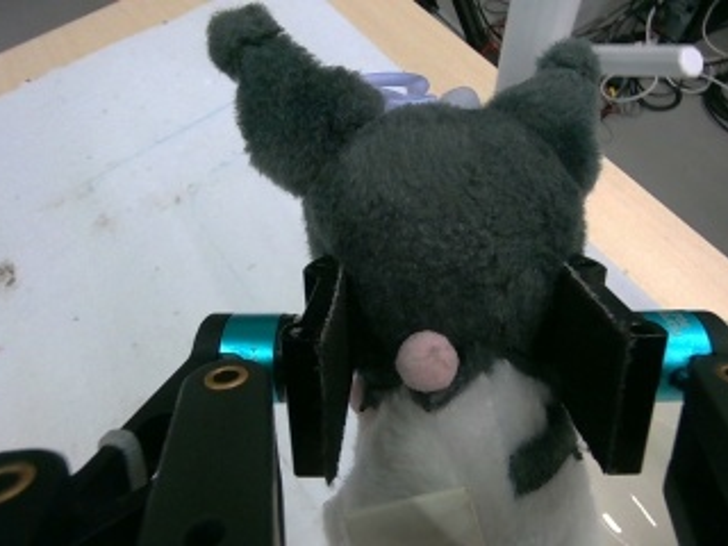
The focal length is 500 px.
1. depth check: pixel [130, 224] vs the grey-and-white plush mouse toy at [428, 228], which is farther
pixel [130, 224]
2. From this vantage point, how far off is pixel [294, 96]?
0.087 m
3. Pick the nearer of pixel [269, 62] and pixel [3, 371].
pixel [269, 62]
4. the camera and pixel [51, 410] less than 0.1 m apart? (yes/no)
no
5. Say the depth of pixel [665, 55].
0.112 m
6. what is distance of pixel [647, 128] to the camera
1.164 m
